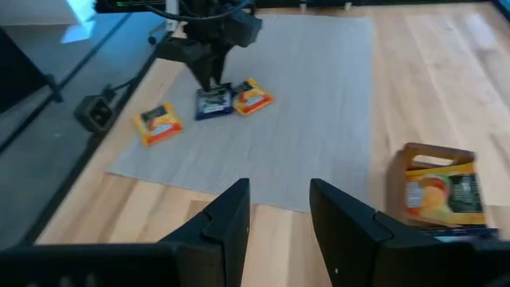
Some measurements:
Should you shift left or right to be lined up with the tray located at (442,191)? Pretty sure it's right.
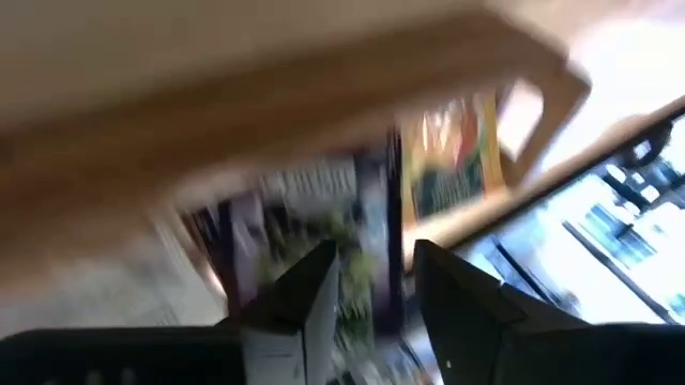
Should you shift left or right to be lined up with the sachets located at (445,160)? Pretty sure it's right.
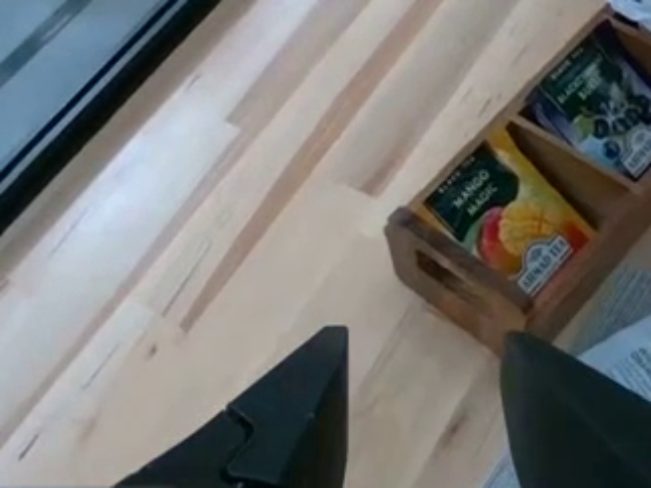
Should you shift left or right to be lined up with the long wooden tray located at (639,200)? Pretty sure it's right.
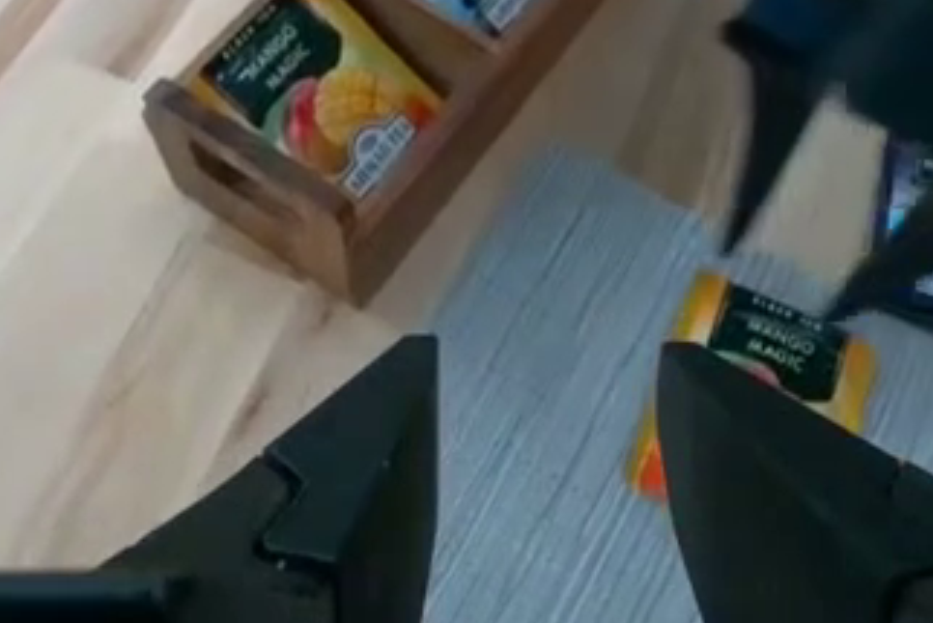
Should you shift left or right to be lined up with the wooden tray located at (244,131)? Pretty sure it's left.
